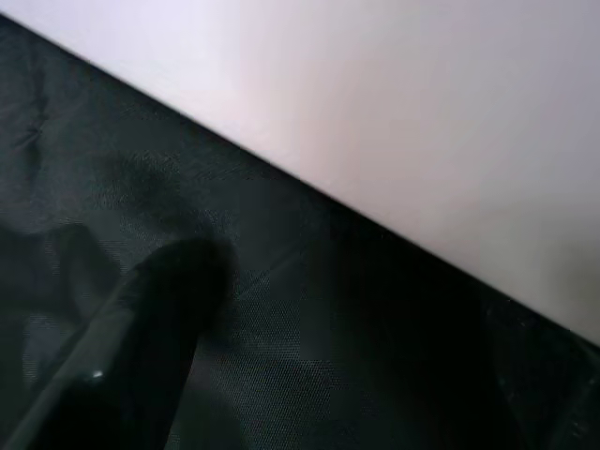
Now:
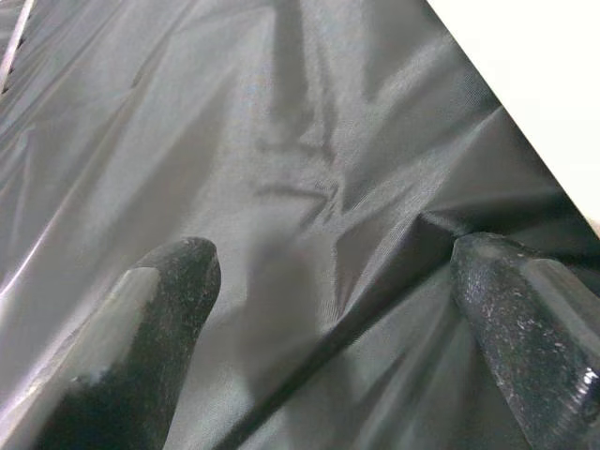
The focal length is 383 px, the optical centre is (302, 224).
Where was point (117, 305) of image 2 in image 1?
on the gripper
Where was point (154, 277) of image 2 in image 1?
on the gripper
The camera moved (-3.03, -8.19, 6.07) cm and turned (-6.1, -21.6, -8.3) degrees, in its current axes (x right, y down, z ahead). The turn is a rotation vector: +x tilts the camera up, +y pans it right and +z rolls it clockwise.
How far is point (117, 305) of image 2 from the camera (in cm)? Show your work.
Same point in image 1: it moves with the camera, so can't triangulate
Depth by eye ≈ 6.4 cm
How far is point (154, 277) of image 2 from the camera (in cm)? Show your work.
Same point in image 1: it moves with the camera, so can't triangulate
Depth by eye ≈ 7.0 cm
